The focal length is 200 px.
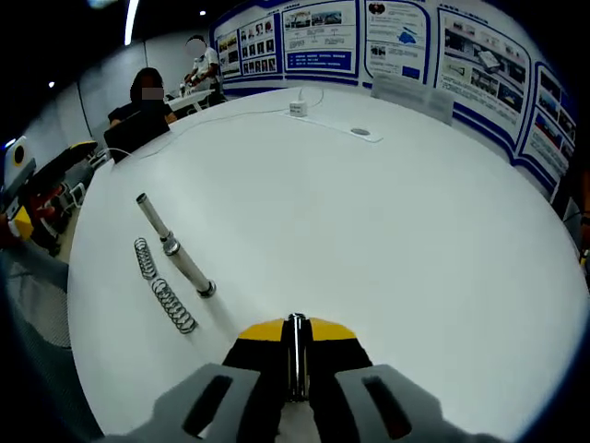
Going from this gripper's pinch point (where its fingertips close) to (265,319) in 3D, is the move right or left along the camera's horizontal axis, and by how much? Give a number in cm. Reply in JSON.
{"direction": "left", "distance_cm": 2.7}

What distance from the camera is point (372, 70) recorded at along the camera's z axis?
4.651ft

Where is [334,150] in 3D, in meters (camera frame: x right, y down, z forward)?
(0.056, -0.122, 0.286)

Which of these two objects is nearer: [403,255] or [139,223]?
[403,255]

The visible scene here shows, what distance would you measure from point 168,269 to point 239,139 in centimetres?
27.9

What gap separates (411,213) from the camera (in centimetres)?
18.9

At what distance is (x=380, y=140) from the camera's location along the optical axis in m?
0.325

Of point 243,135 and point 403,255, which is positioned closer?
point 403,255

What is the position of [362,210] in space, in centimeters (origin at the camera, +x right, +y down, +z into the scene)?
(6.6, -1.8, 19.2)

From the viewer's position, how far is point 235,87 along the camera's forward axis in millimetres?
3069

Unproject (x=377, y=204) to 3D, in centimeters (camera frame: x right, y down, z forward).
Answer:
(8.6, -2.6, 19.9)

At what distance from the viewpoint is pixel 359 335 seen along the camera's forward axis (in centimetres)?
11.2

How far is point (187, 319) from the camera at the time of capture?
115 mm

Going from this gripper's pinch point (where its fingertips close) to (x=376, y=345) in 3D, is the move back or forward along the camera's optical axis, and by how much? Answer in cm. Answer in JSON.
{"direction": "back", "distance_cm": 1.9}

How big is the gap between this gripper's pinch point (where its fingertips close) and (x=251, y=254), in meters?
0.069

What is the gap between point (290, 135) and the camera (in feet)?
1.098

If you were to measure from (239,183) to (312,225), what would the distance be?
11.4 centimetres

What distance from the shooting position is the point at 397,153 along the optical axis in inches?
11.36

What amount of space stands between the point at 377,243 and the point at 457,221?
0.129m

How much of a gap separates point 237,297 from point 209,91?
228.0cm

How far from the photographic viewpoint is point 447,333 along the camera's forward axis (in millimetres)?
101

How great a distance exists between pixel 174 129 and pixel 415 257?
708mm

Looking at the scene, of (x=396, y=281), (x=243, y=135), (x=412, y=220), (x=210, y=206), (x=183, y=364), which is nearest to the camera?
(x=183, y=364)

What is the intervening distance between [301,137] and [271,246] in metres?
0.241

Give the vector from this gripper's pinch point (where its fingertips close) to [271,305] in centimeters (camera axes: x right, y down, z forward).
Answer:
(-2.3, -0.7, 0.4)

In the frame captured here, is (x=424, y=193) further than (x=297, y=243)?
Yes

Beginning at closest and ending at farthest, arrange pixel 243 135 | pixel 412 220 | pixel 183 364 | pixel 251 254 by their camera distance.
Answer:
pixel 183 364 < pixel 251 254 < pixel 412 220 < pixel 243 135
